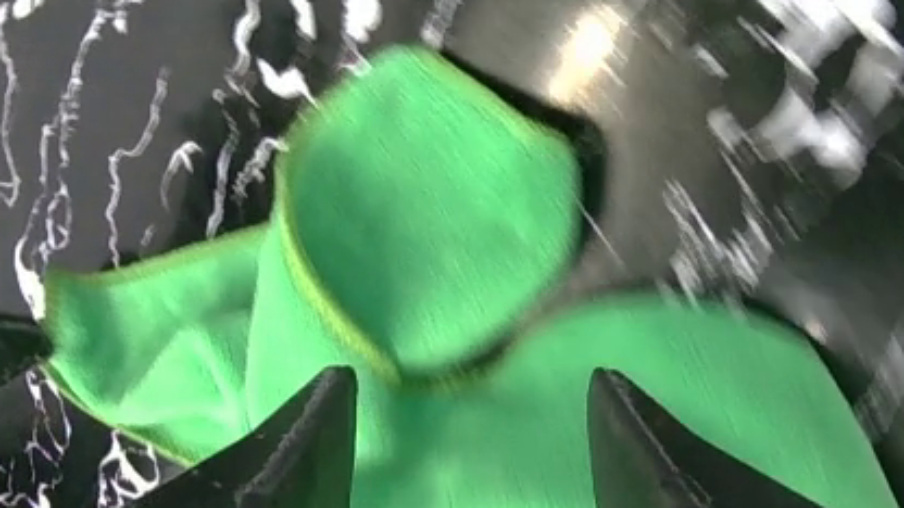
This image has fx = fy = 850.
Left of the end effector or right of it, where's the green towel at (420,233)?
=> left
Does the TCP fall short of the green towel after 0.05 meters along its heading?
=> yes
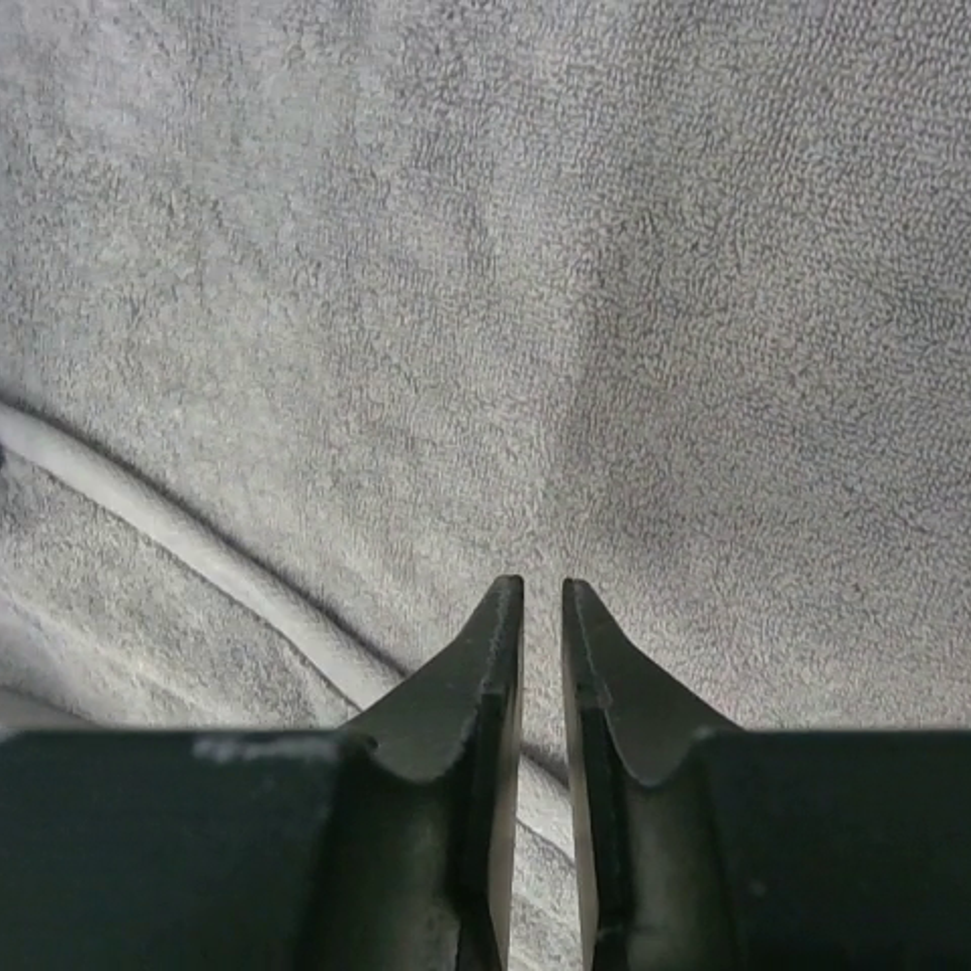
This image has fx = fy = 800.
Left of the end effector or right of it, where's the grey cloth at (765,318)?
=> right
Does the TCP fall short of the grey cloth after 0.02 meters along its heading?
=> yes
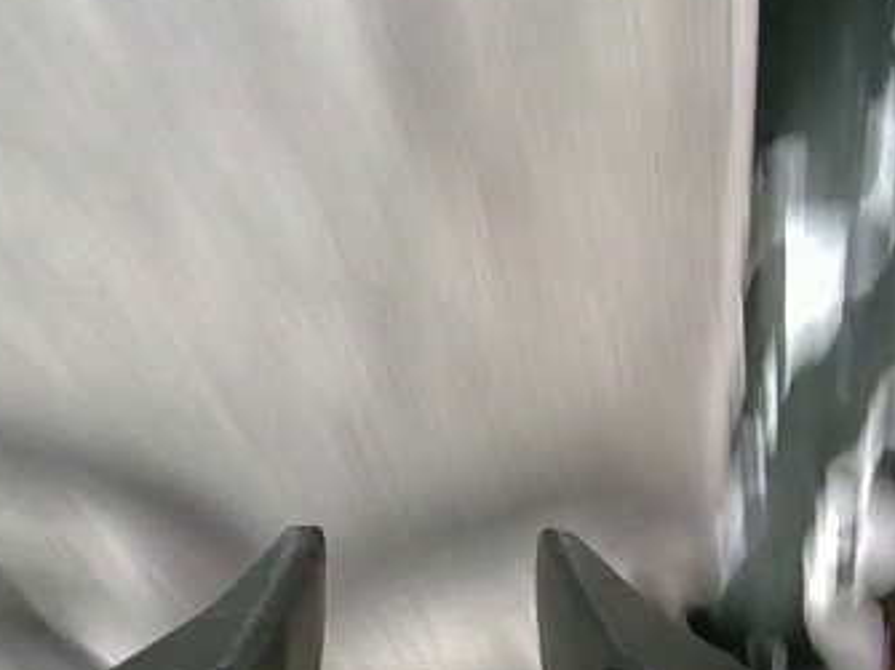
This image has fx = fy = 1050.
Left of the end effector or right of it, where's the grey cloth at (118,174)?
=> left
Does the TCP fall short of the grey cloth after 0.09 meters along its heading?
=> yes
